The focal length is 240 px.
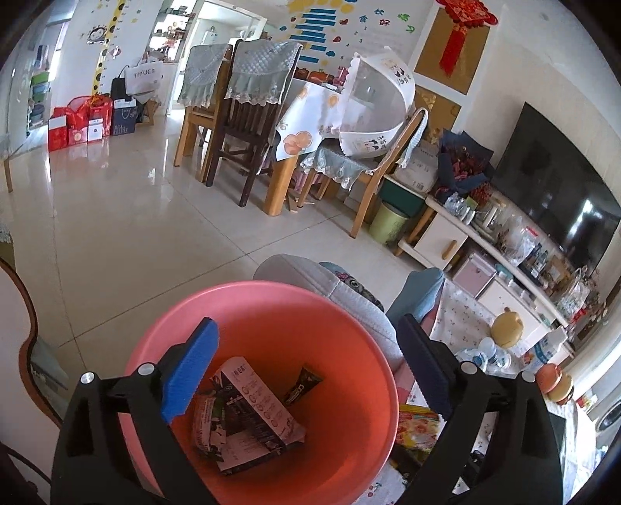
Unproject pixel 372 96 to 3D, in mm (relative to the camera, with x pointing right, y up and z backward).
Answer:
(345, 821, -1018)

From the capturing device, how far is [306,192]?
1520 millimetres

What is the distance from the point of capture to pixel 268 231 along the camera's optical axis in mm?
1243

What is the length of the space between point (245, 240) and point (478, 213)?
4.543 feet

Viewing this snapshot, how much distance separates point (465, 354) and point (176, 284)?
35.56 inches

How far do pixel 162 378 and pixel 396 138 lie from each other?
134.8 cm

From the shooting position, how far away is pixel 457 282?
125.1cm

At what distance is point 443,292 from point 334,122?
91.5 centimetres

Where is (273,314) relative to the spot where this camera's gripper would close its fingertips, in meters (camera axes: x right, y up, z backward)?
(-0.034, -0.028, -0.108)

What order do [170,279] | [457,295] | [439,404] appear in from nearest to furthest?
1. [439,404]
2. [457,295]
3. [170,279]

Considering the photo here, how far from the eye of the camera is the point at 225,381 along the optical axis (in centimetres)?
25.0

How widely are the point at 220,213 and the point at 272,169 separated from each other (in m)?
0.387

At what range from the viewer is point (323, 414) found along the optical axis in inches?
9.66

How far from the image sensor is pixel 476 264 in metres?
1.154

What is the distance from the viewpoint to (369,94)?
3.286 feet

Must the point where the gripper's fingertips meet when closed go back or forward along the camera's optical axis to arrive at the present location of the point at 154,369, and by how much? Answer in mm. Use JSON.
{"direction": "back", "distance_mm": 66}

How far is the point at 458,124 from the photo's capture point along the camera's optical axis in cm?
119.3

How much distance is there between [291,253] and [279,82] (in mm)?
810

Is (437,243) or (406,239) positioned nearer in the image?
(437,243)

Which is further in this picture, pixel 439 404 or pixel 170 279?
pixel 170 279

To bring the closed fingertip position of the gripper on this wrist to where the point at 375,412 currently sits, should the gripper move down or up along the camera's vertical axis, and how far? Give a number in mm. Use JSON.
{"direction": "down", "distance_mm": 109}

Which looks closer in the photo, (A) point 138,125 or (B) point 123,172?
(B) point 123,172

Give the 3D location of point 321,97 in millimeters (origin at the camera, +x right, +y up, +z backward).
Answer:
(71, 754, -973)

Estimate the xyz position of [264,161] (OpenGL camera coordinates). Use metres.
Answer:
(-0.233, 0.501, -1.218)

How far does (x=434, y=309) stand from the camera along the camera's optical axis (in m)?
0.387

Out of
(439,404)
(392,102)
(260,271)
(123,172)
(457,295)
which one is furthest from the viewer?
(123,172)

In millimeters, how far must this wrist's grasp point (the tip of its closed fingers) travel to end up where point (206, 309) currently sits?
114
